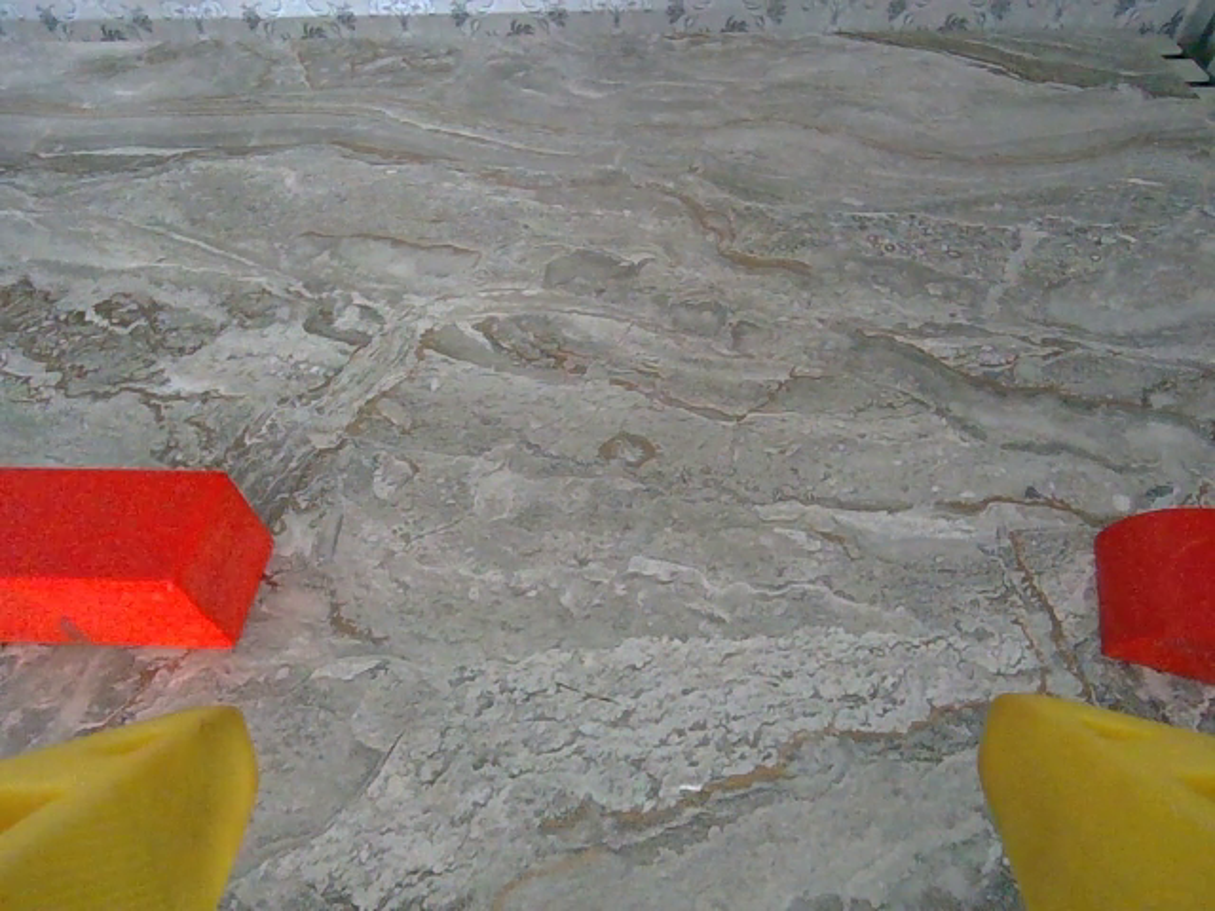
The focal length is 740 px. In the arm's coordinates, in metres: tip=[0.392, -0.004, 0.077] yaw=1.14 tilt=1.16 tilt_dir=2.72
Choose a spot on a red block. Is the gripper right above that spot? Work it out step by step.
Red block: at (116, 558)
Where the gripper would land: (626, 855)
Error right in the image ≈ -0.100 m
Error up in the image ≈ 0.048 m
Image right, in the arm's axes = (cos(yaw), sin(yaw)) = (cos(1.14), sin(1.14)) = (0.418, 0.909)
Image up, in the arm's axes = (-sin(yaw), cos(yaw)) = (-0.909, 0.418)
Move = error right · image right + error up · image up = -0.100 · (0.418, 0.909) + 0.048 · (-0.909, 0.418) = (-0.085, -0.071) m
Goal = tip + move = (0.392, -0.004) + (-0.085, -0.071) = (0.307, -0.075) m
Length of the move = √((-0.085)² + (-0.071)²) = 0.111 m
Lined up (within 0.02 m)? 0.111 ≥ 0.02, so no
